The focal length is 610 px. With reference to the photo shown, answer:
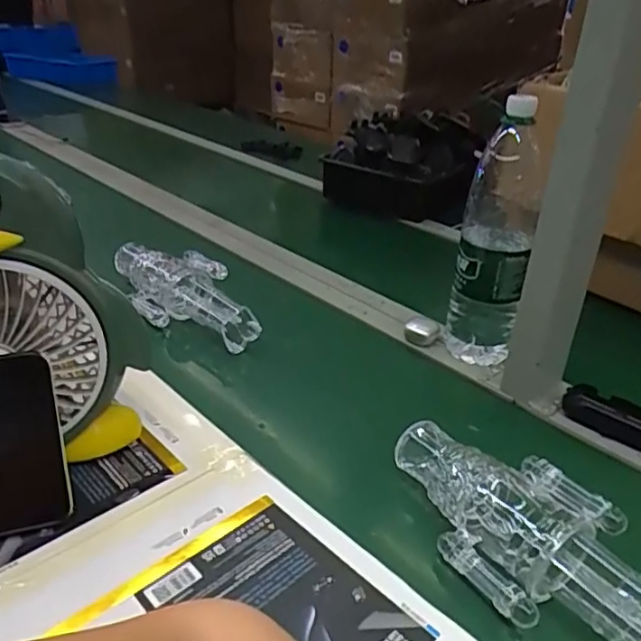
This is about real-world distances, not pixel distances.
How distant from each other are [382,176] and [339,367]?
483 millimetres

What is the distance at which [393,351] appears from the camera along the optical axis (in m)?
0.991

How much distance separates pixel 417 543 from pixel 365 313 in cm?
40.0

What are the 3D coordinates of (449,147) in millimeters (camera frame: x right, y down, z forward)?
(260, -350, 1228)

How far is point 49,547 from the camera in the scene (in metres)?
0.508

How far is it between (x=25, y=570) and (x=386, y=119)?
3.433 feet

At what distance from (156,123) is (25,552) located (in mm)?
1952

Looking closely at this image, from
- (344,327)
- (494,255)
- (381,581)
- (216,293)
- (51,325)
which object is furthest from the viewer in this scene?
(344,327)

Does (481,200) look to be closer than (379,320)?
Yes

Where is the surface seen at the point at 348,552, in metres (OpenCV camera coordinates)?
(0.024, 0.195, 0.509)

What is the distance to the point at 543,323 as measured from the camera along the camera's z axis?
2.179 ft

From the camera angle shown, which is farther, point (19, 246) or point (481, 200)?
point (481, 200)

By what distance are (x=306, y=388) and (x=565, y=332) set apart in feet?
1.508

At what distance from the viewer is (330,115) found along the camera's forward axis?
272.5 cm

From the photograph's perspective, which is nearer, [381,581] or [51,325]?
[381,581]

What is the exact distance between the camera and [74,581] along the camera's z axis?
19.14 inches

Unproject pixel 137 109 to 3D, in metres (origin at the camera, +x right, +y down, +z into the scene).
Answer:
(-0.681, -0.785, 2.258)

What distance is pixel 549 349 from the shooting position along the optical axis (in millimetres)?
686

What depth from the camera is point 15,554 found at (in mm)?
506

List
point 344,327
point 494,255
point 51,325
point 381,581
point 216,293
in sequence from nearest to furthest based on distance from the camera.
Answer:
1. point 381,581
2. point 51,325
3. point 494,255
4. point 216,293
5. point 344,327

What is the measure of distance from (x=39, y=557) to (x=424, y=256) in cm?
96.3

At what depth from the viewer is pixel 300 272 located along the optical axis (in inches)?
40.49

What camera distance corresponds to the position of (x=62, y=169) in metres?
1.710
